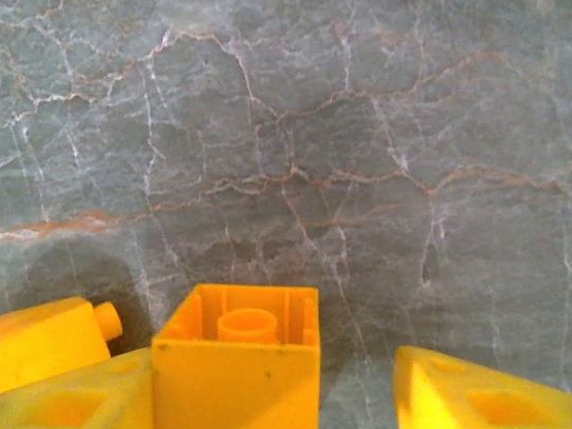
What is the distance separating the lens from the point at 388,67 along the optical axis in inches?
3.75

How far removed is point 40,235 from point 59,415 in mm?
54

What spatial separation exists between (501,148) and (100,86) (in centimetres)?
9.8

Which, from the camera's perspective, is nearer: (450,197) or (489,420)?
(489,420)

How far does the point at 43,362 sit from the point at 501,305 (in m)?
0.11

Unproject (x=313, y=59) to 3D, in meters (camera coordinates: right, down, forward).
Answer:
(0.006, -0.036, 0.096)

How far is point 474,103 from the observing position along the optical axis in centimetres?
9.5

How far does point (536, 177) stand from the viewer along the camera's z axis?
0.10m

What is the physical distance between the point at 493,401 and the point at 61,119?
0.370ft

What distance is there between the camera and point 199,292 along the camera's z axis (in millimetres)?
98

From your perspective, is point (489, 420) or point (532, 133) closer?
point (489, 420)

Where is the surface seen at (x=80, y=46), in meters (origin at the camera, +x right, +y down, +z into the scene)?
(-0.050, -0.041, 0.099)

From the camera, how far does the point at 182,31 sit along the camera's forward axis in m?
0.10

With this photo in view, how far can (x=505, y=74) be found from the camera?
9.4cm

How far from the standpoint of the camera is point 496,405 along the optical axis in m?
0.07

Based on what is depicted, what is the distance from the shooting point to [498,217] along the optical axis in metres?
0.10

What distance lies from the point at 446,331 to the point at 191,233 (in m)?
0.07

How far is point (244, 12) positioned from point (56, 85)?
50mm

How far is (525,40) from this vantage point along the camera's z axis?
92mm

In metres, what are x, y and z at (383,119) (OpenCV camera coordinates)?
(0.023, -0.022, 0.097)
